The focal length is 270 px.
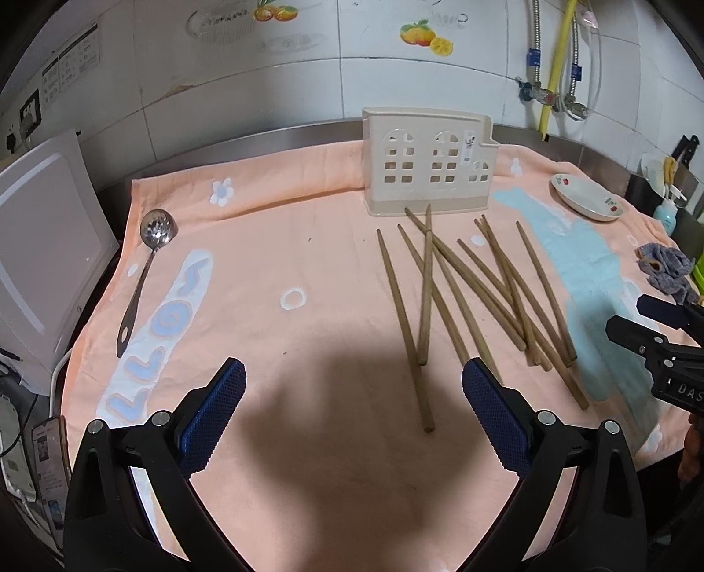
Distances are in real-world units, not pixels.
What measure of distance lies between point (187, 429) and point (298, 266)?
0.767ft

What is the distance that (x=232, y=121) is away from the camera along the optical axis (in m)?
0.339

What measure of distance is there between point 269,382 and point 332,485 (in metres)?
0.090

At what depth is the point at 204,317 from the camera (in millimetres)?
239

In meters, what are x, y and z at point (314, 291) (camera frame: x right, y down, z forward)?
(-0.038, 0.007, 0.258)

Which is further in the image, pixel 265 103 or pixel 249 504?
pixel 265 103

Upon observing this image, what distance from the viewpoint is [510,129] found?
0.414m

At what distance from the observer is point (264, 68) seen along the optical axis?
29.4 cm

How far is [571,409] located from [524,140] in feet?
1.725

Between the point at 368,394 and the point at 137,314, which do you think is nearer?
the point at 368,394

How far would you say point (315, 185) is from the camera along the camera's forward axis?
39.0cm

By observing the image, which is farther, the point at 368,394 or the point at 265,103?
the point at 265,103

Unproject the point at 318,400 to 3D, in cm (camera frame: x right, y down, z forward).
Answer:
(-2.5, 8.2, 17.8)

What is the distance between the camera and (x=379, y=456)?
147mm

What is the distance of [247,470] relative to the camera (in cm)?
13.8

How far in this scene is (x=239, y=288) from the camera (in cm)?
26.5

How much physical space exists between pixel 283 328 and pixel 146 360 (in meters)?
0.148
